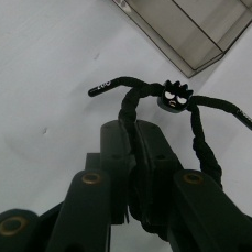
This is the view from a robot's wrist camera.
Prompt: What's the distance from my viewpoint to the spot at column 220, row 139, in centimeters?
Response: 15.7

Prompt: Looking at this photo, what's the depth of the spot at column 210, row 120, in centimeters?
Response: 15.7

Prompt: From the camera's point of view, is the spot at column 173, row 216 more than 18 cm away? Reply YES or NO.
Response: NO.

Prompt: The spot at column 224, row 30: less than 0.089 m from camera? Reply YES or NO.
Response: NO.

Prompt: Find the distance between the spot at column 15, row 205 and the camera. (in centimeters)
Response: 11.6

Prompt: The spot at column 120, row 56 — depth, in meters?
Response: 0.147

